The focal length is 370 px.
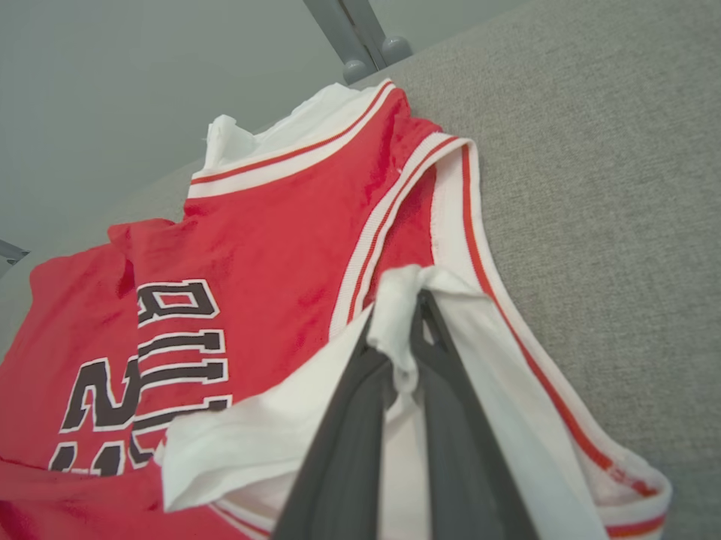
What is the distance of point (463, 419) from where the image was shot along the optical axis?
0.063 m

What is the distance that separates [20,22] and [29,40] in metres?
0.026

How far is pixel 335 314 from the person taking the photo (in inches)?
6.31

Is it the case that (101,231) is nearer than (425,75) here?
No

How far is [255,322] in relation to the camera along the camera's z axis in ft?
0.601

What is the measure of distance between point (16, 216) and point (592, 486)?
3.809 feet

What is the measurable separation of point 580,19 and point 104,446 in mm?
340

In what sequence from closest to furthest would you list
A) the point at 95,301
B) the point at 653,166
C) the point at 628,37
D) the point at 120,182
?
the point at 653,166 → the point at 628,37 → the point at 95,301 → the point at 120,182

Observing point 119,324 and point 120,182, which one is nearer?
point 119,324

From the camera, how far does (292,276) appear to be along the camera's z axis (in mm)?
185

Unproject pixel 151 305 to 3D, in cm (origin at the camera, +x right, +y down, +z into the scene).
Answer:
(-10.6, 1.8, 19.7)

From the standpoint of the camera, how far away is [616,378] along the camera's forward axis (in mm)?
104

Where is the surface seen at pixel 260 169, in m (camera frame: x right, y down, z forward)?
(-0.064, -0.065, 0.243)

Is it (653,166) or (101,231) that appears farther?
(101,231)

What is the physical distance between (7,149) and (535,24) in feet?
2.987

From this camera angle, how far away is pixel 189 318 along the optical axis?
19.3cm

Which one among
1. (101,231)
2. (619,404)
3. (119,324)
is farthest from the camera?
(101,231)

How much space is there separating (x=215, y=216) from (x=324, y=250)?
97mm

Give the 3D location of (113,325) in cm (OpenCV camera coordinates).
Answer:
(-16.3, 3.7, 25.5)

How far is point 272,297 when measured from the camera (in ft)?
0.607

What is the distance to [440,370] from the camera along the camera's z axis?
2.87 inches

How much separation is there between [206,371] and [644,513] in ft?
0.556

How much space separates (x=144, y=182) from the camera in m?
0.778
